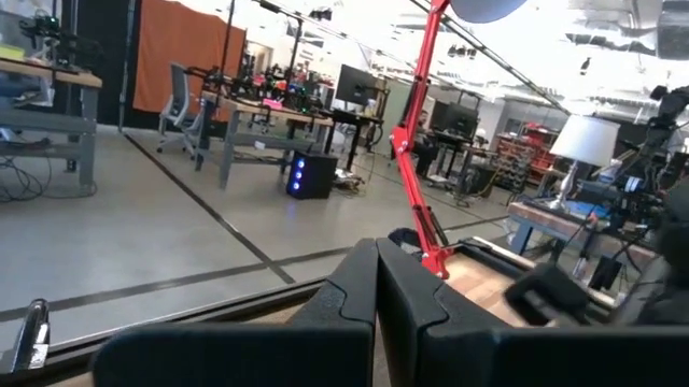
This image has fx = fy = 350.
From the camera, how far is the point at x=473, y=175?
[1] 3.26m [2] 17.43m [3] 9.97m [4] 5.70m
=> [4] 5.70m
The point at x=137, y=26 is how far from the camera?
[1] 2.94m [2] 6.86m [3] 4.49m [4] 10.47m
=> [3] 4.49m
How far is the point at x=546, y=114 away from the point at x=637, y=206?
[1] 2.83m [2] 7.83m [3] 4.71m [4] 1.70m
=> [3] 4.71m
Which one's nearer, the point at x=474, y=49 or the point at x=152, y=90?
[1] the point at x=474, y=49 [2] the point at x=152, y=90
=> [2] the point at x=152, y=90
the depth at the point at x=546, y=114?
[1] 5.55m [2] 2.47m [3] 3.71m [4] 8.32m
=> [1] 5.55m
